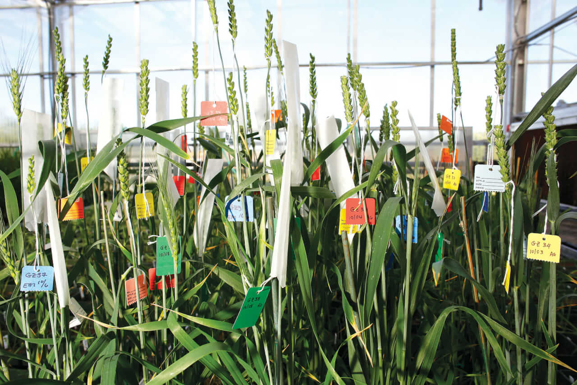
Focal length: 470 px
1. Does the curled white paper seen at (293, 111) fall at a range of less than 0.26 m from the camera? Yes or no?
no
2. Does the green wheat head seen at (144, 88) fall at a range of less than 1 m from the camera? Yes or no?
yes
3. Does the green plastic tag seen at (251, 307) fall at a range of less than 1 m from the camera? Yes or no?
yes
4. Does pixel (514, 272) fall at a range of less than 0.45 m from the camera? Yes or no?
no
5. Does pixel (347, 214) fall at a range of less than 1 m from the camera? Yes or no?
yes
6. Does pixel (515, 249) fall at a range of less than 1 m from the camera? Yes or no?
yes
